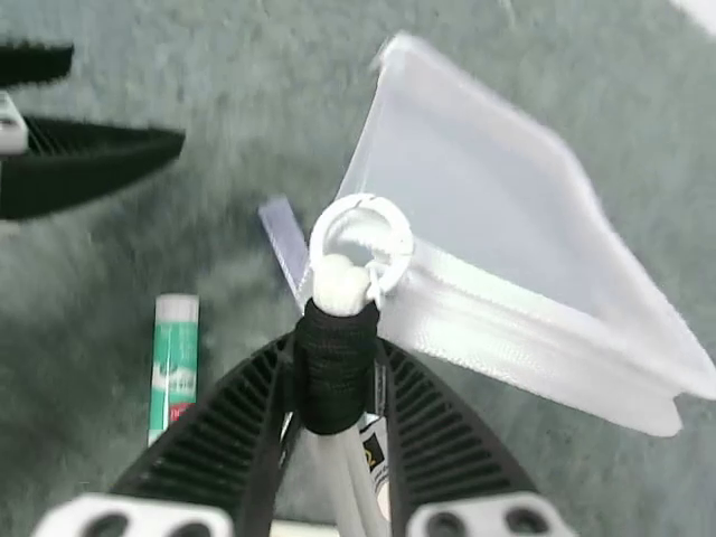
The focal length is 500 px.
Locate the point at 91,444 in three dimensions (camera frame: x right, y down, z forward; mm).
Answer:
(-126, 80, 230)

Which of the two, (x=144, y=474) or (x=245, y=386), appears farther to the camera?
(x=245, y=386)

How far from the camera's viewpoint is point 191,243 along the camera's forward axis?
0.859 ft

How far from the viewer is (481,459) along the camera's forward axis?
0.089 meters

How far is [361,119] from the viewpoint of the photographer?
0.990 ft

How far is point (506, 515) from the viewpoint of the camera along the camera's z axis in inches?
2.94

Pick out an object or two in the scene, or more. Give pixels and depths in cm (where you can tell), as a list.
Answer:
- pouch (503, 257)
- glue stick (173, 363): 22.7 cm

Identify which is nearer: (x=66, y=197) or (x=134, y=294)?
(x=66, y=197)

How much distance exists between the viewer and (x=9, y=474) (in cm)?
22.0

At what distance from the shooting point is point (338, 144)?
0.294 m

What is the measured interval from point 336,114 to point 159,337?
16.0 cm

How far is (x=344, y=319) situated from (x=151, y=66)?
9.33 inches

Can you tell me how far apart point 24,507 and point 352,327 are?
0.649 ft

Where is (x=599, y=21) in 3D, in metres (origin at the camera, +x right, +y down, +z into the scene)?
(0.165, -0.178, 0.363)

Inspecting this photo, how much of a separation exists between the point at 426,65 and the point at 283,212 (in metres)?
0.141

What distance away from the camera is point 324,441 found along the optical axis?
130 millimetres

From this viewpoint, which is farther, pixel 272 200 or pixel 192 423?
pixel 272 200

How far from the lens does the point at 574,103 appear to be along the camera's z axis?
0.339 meters
